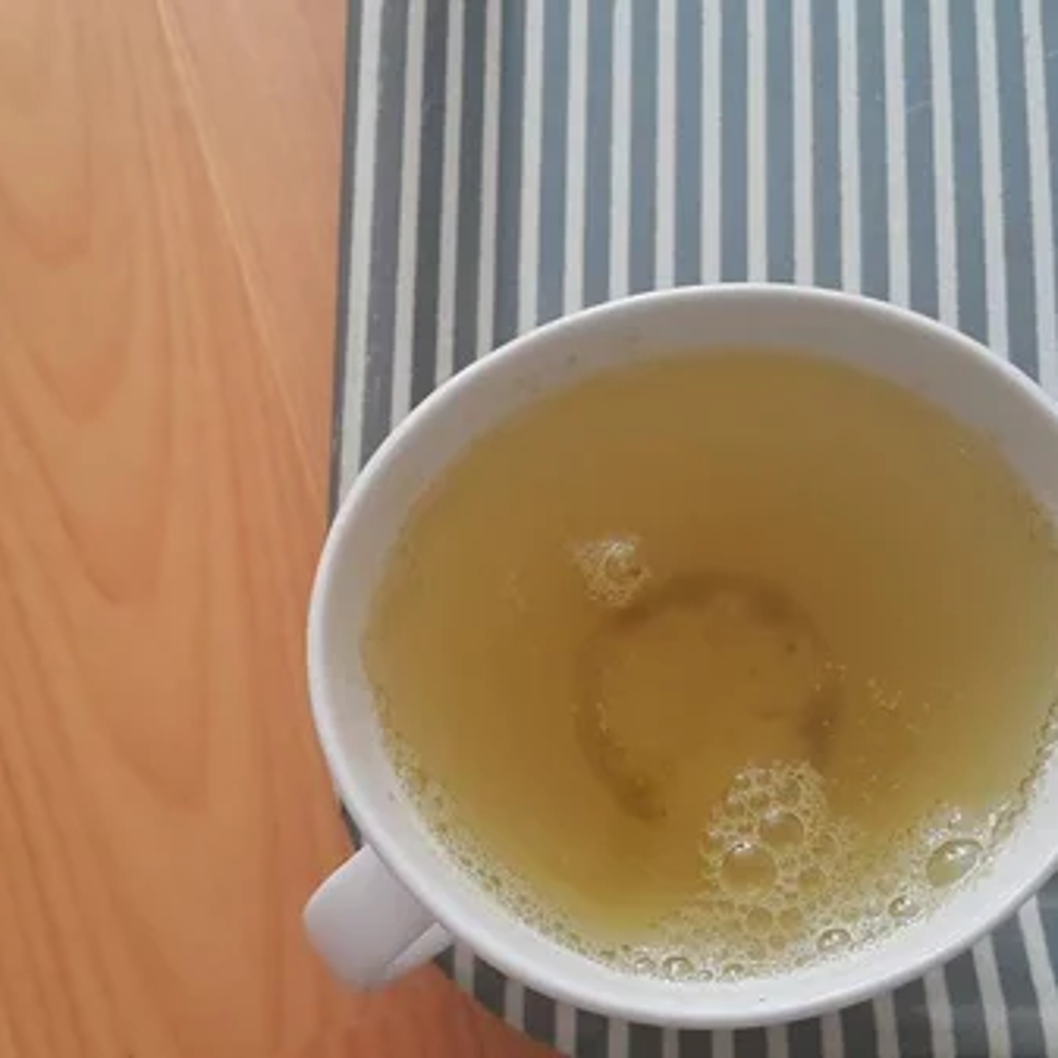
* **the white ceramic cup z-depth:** 36.0 cm
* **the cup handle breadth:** 1.4 cm
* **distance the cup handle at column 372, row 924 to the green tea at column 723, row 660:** 6.7 cm
